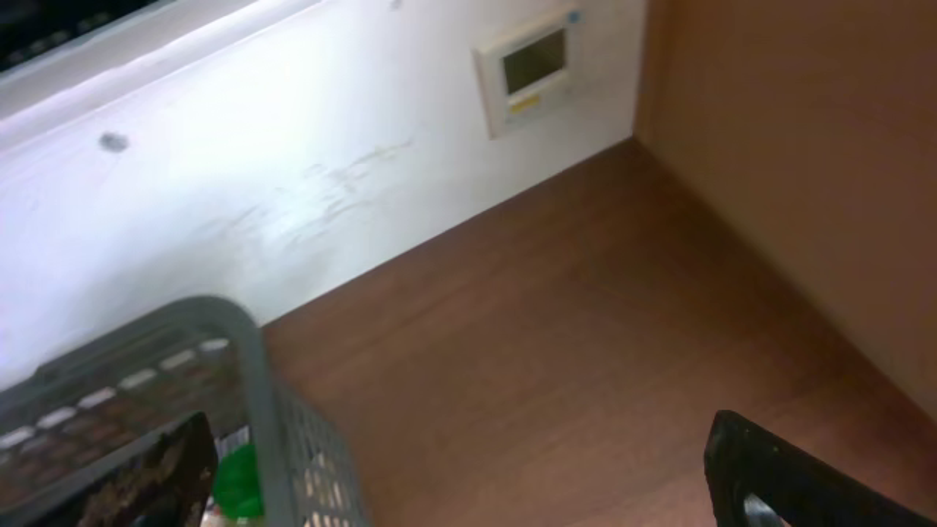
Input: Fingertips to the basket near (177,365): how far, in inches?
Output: Measured from the fingertips, the basket near (177,365) is 15.7 in away.
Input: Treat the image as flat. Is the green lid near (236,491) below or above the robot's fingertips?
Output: The green lid near (236,491) appears below the robot's fingertips in the image.
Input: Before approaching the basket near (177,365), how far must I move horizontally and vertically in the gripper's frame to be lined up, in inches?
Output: In the end effector's frame, pointing the fingers straight at the basket near (177,365) calls for a shift of 9.7 in left and 7.0 in down.
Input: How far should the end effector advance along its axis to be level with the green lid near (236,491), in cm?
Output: Along where the gripper points, the separation between its tips and the green lid near (236,491) is 23.8 cm.
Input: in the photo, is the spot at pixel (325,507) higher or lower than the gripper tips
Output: In the photo, the spot at pixel (325,507) appears lower than the gripper tips.
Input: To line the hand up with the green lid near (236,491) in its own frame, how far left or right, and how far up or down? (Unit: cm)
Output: The in-plane displacement from the gripper axis to the green lid near (236,491) amounts to 21.4 cm left and 30.6 cm down.
